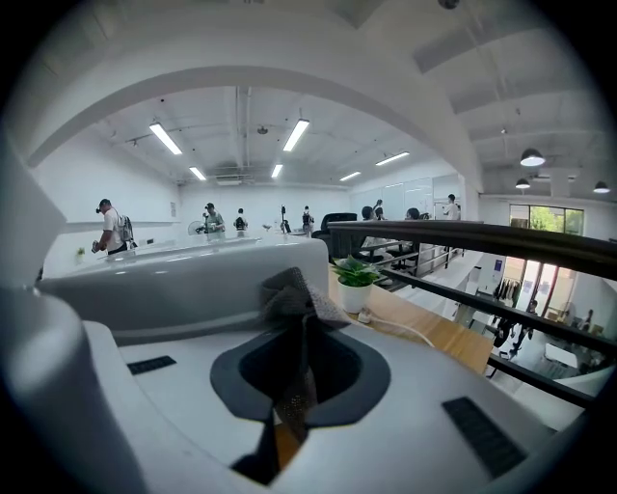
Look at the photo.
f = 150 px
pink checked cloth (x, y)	can't see any pink checked cloth
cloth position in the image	(294, 294)
